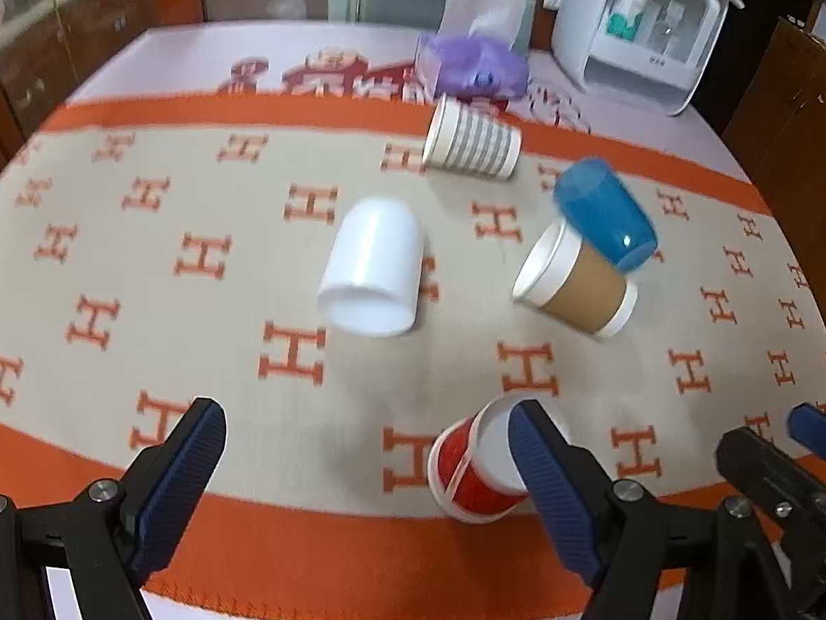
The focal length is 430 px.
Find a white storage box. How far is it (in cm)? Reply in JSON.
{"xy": [639, 3], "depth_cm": 45.5}
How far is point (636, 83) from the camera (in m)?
0.583
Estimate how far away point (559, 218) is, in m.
0.408
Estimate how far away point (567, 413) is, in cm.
28.7
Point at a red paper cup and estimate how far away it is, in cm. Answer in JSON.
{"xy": [473, 475], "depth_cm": 20.1}
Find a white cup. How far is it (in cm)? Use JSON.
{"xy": [373, 269], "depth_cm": 28.1}
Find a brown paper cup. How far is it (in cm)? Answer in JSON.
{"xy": [565, 278], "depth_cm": 28.6}
